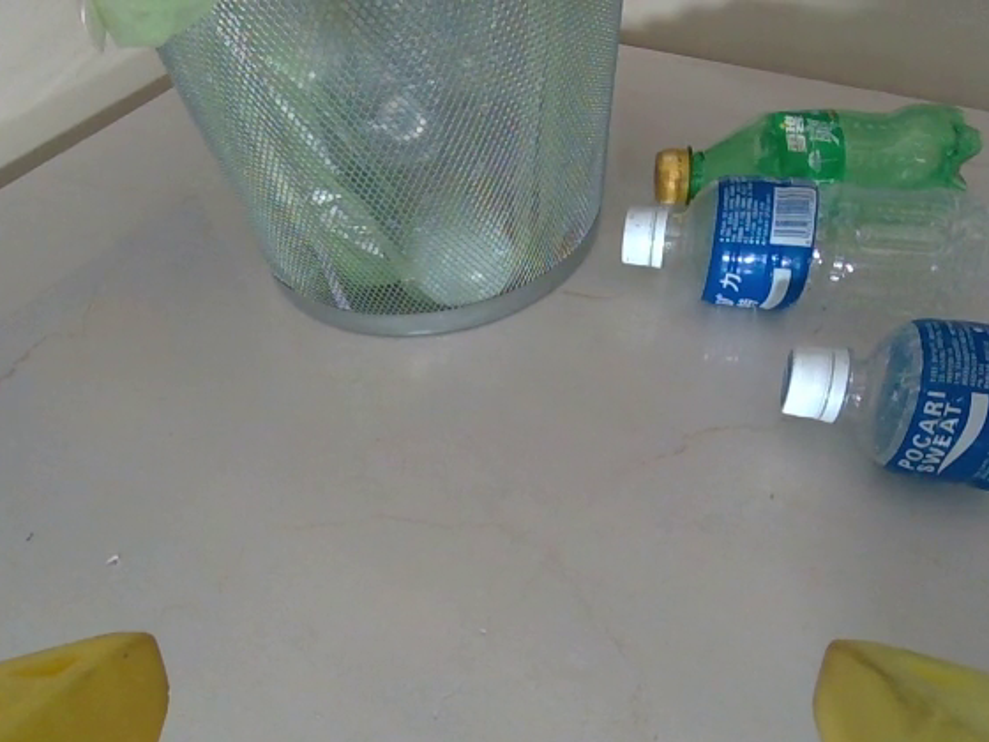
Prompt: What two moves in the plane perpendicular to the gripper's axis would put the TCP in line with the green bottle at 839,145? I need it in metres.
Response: 0.179 m right, 0.041 m up

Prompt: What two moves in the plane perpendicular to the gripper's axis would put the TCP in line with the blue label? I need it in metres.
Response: 0.136 m right, 0.005 m up

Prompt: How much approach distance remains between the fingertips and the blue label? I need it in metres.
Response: 0.255 m

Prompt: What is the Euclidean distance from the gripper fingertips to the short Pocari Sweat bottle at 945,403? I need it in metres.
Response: 0.234 m

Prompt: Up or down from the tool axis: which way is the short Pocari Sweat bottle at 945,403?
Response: down

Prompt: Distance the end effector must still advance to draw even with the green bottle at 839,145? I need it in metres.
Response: 0.312 m

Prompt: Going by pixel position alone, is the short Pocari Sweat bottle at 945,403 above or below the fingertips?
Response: above

